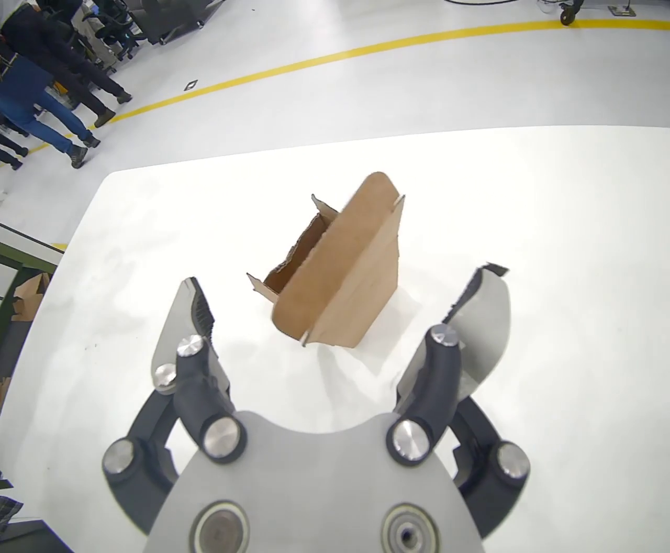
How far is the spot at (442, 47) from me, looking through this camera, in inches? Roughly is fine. around 49 inches
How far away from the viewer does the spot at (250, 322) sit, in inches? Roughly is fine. around 12 inches
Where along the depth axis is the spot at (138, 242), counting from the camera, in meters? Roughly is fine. around 0.41 meters
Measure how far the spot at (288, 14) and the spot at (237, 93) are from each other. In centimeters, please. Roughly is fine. around 93 centimeters
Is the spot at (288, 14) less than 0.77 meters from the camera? no
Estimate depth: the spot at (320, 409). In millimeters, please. around 239 millimeters
